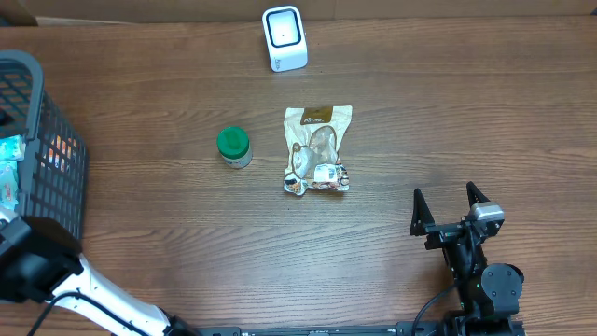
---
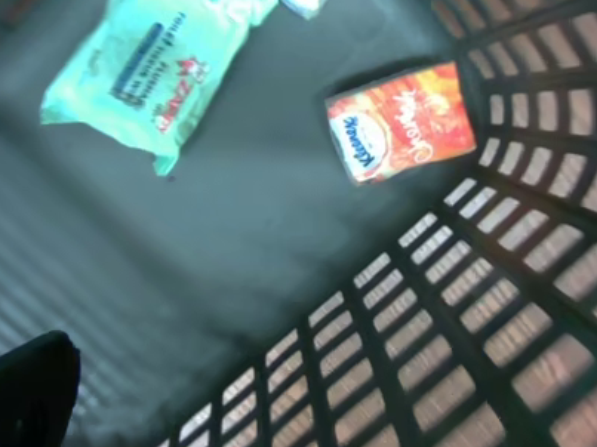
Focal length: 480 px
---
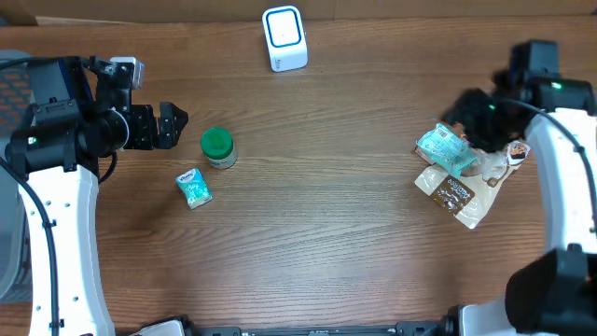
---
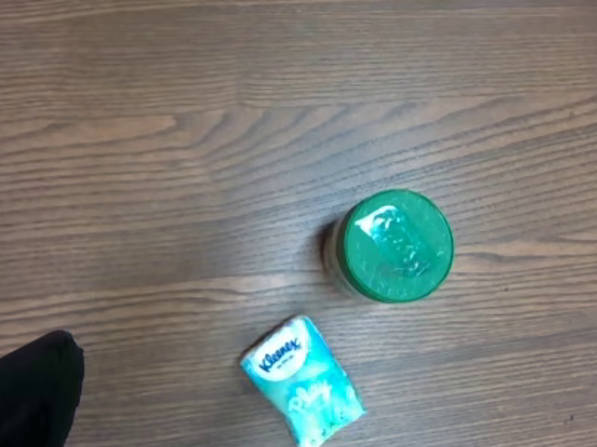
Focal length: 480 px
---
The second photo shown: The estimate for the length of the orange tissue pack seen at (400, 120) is 7.5 centimeters.
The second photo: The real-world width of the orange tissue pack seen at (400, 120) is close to 5.2 centimeters.
